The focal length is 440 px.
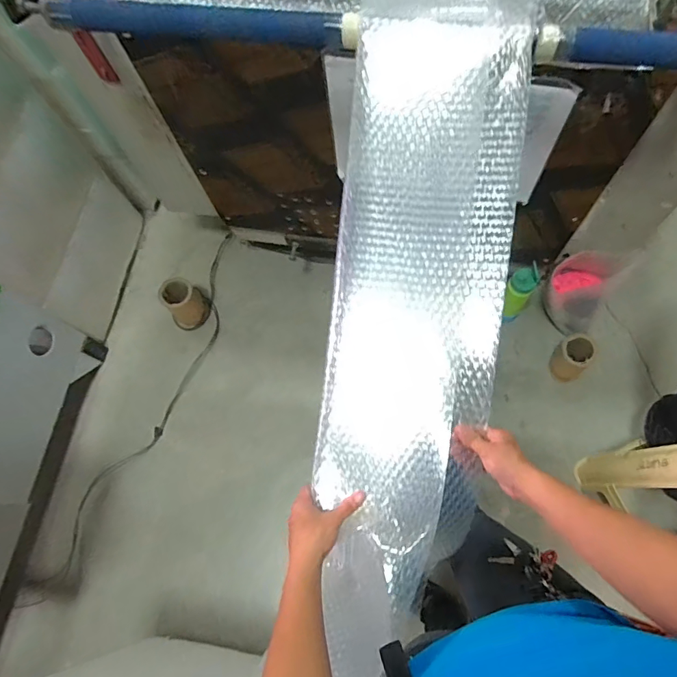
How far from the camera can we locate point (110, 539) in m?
1.248

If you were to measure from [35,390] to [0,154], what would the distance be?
1.852 ft

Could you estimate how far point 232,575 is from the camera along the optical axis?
4.118ft

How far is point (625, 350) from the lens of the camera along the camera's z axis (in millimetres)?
1242

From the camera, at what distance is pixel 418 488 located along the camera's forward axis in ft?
1.758

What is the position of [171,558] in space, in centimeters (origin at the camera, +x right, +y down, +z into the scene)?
(-48.4, 65.0, 126.5)

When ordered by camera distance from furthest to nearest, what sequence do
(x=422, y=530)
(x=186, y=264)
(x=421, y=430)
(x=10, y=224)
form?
(x=186, y=264) → (x=10, y=224) → (x=421, y=430) → (x=422, y=530)

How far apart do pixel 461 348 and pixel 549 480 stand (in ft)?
0.640

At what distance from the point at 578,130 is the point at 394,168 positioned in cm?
44.7

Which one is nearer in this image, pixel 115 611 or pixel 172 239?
pixel 115 611

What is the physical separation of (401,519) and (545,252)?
867 millimetres

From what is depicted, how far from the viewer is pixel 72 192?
131.4 centimetres

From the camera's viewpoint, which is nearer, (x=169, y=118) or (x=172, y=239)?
(x=169, y=118)

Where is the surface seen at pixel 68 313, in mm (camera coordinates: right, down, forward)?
(-747, -56, 1329)

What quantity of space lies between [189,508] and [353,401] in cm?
99.1

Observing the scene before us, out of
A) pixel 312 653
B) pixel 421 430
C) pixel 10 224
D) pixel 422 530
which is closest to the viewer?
pixel 312 653

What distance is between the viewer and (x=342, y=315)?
582mm

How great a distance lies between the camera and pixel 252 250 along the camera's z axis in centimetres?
146.7

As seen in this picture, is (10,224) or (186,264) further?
(186,264)

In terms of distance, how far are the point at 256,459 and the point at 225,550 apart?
28.3 cm

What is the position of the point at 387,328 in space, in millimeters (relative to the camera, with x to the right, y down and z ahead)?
(66, -9, 578)

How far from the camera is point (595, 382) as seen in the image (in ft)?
3.957

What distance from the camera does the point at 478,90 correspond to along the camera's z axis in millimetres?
567
